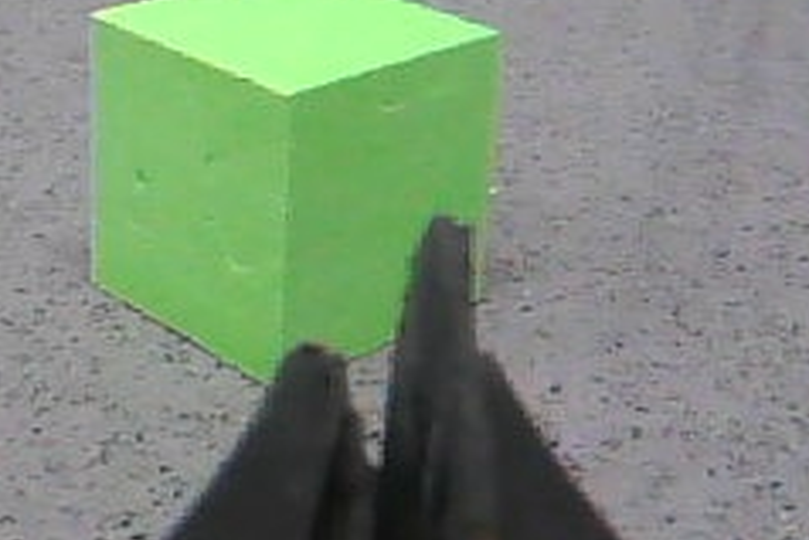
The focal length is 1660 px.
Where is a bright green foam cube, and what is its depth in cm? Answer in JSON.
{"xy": [287, 117], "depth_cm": 30.1}
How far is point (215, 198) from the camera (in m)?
0.32
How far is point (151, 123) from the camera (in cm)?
32.9
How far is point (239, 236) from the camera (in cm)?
31.8
